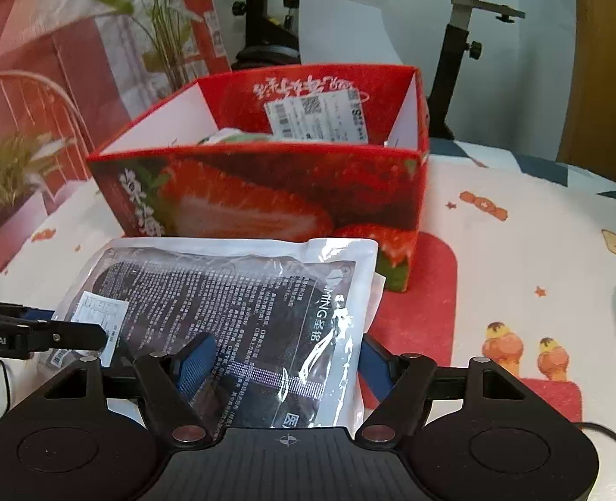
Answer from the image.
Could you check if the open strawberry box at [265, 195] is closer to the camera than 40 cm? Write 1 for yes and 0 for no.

1

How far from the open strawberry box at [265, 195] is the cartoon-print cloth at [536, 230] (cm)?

29.2 cm

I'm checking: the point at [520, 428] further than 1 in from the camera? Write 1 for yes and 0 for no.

1

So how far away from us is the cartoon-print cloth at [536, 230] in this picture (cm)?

29.0 cm

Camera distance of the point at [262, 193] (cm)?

22.7 cm

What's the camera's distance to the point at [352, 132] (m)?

0.401 m

